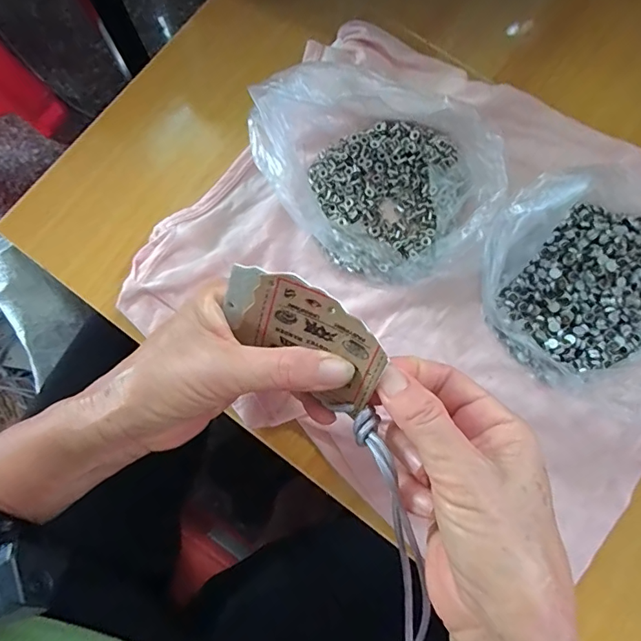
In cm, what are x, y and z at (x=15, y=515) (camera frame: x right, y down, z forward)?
(-16.0, 10.2, 24.0)

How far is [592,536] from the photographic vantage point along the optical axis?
269mm

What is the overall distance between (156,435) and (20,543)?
86 mm

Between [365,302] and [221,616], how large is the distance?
29.2 cm

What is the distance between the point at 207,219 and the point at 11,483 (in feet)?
0.605

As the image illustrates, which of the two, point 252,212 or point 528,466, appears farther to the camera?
point 252,212

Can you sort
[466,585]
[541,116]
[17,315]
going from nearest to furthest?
[466,585]
[541,116]
[17,315]

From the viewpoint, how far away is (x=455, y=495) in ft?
0.597

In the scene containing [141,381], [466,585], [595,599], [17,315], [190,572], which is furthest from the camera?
[17,315]

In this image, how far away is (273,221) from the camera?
304 mm

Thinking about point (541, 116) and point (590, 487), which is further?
point (541, 116)

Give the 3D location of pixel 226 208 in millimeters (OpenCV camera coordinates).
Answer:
(-63, -76, 308)

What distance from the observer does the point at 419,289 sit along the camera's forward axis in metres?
0.291

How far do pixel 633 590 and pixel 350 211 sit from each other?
11.10 inches

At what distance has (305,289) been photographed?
21.1 centimetres

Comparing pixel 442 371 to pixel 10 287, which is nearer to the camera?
pixel 442 371

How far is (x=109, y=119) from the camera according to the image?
0.326m

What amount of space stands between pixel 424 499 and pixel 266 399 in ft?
0.363

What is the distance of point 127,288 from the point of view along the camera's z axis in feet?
0.933

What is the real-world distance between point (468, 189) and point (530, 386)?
0.419 ft

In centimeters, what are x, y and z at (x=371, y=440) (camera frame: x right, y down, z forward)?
(2.5, 5.8, 22.0)

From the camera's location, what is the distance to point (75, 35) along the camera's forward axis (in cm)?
92.6

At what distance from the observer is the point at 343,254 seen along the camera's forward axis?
29.5 cm
